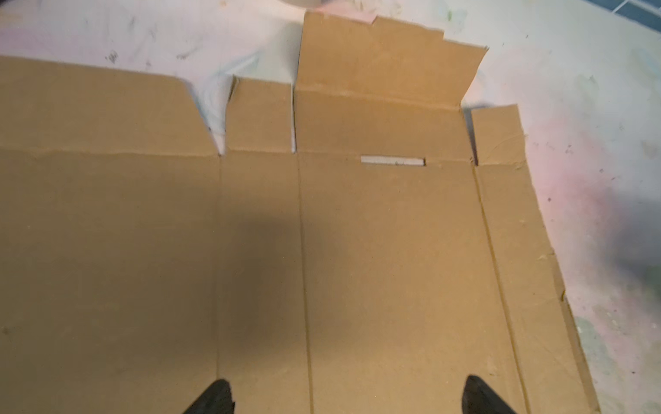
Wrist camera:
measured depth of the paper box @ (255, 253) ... 190 mm.
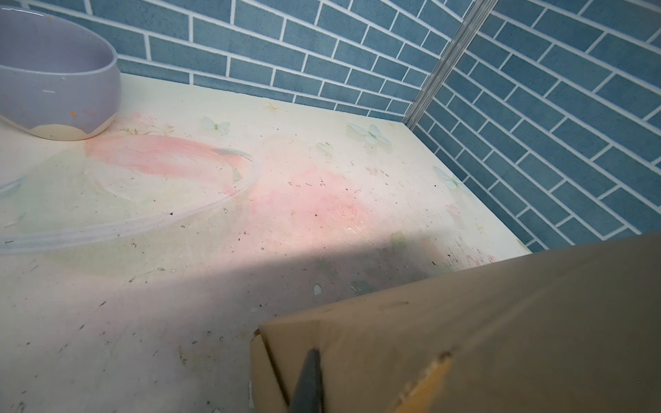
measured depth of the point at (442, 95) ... 708 mm.
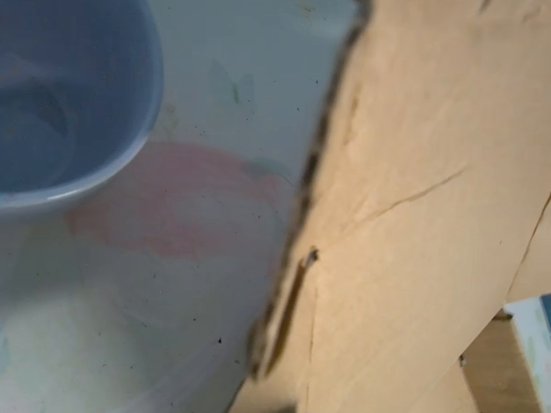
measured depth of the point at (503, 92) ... 96 mm.
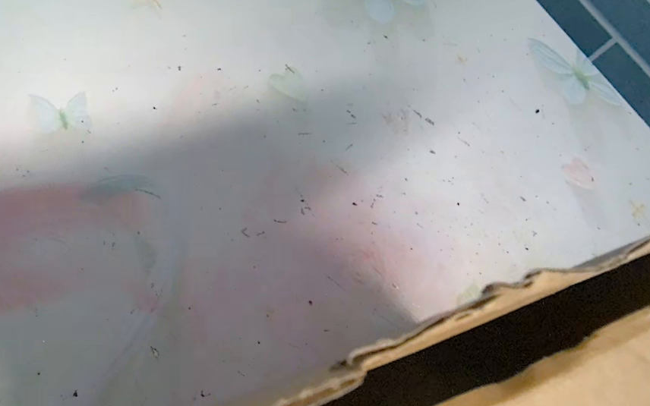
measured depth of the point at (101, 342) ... 270 mm.
